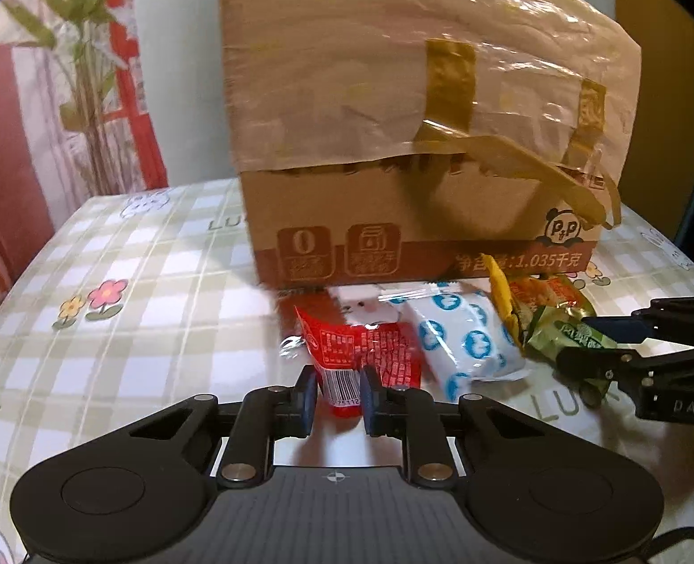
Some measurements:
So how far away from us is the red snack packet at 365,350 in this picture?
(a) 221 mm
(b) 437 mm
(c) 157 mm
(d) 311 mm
c
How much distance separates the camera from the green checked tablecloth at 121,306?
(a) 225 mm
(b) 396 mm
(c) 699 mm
a
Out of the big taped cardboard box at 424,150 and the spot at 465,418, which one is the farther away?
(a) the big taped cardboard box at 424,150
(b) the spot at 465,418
a
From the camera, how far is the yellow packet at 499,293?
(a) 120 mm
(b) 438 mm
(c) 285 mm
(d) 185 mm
d
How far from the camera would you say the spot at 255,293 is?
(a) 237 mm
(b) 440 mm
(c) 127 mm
a
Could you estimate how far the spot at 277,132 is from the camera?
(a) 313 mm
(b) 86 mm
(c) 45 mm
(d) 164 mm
d
